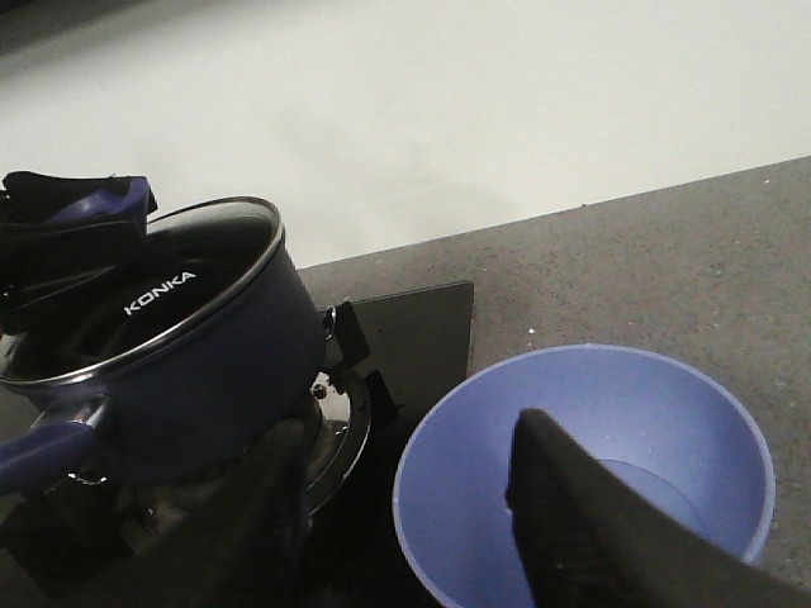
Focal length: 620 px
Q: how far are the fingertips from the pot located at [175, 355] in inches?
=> Approx. 8.4 inches
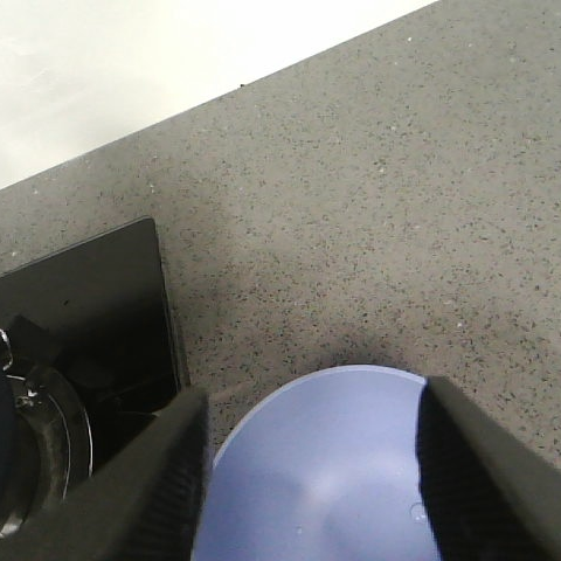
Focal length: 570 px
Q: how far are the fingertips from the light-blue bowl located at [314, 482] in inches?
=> Approx. 8.7 inches
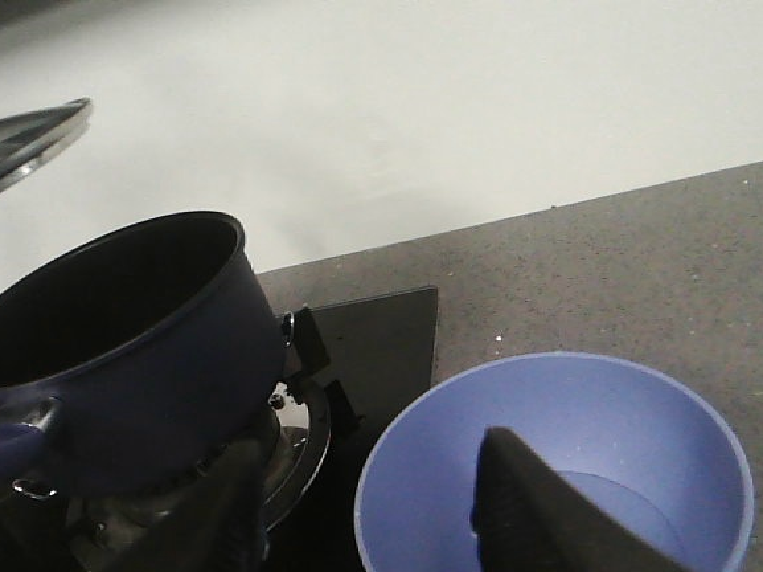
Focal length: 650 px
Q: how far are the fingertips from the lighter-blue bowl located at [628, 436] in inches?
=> Approx. 8.7 inches
